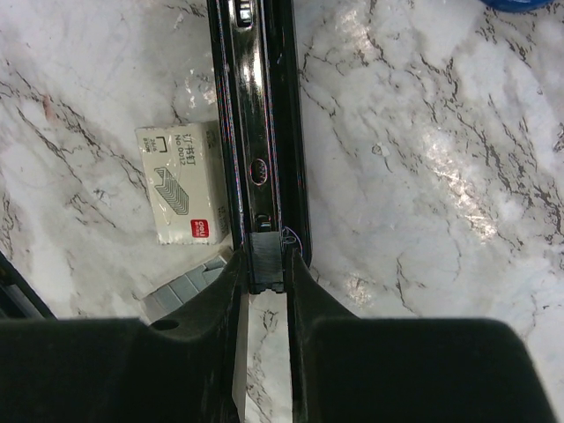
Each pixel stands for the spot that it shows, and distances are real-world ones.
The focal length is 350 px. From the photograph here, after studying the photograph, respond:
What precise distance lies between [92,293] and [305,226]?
5.50 inches

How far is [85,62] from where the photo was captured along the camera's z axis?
160mm

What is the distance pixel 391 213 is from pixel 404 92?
51mm

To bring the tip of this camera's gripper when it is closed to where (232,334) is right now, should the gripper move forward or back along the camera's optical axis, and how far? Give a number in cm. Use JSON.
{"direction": "back", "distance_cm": 7.0}

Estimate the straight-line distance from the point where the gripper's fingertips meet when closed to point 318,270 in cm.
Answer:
3.1

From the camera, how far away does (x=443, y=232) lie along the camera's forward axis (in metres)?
0.151

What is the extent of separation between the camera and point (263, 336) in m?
0.186

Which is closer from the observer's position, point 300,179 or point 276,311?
point 300,179

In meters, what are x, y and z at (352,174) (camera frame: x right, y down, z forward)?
(0.030, -0.017, 0.151)

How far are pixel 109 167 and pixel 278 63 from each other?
0.338 ft

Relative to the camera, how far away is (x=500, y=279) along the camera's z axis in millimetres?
152

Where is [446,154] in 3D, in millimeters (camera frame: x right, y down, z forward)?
(67, -24, 141)

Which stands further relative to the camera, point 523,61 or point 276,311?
point 276,311

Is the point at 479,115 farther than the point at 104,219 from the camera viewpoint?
No

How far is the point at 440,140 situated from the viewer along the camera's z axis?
0.140m

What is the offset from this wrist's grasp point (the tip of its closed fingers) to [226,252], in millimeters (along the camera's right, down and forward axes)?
(-22, -1, 17)

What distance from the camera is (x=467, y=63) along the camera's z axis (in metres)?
0.130

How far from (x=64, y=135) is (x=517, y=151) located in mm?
208

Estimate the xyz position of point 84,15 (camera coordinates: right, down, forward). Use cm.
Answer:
(-9.0, -8.9, 15.4)

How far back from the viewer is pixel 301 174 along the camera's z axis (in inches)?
5.48

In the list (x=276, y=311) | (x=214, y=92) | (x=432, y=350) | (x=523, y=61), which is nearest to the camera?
(x=432, y=350)

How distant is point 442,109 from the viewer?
0.448 feet

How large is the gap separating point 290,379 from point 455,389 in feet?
0.587

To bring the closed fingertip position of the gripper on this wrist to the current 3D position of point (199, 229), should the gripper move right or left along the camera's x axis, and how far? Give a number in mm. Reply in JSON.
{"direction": "left", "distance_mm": 32}

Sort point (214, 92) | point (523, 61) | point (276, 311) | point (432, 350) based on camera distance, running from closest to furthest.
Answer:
point (432, 350) < point (523, 61) < point (214, 92) < point (276, 311)

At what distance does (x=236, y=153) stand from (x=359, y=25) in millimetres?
69

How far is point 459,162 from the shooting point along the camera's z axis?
0.463ft
